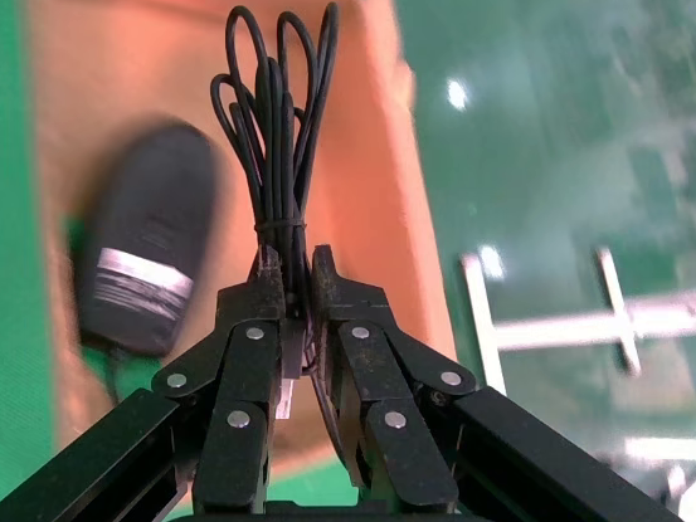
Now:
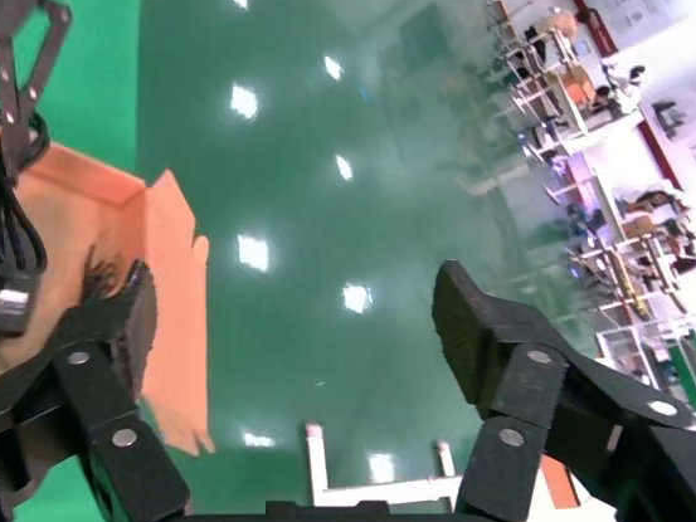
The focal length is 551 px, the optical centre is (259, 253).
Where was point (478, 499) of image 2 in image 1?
on the gripper
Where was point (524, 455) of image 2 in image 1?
on the gripper
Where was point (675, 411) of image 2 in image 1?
on the gripper
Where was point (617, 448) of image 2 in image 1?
on the gripper
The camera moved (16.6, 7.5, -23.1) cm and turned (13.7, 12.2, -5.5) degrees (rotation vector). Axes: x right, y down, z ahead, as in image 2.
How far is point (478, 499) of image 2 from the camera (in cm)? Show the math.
Same point in image 1: it moves with the camera, so can't triangulate
Depth ≈ 7.5 cm
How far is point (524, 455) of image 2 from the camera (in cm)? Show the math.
Same point in image 1: it moves with the camera, so can't triangulate
Depth ≈ 8.2 cm
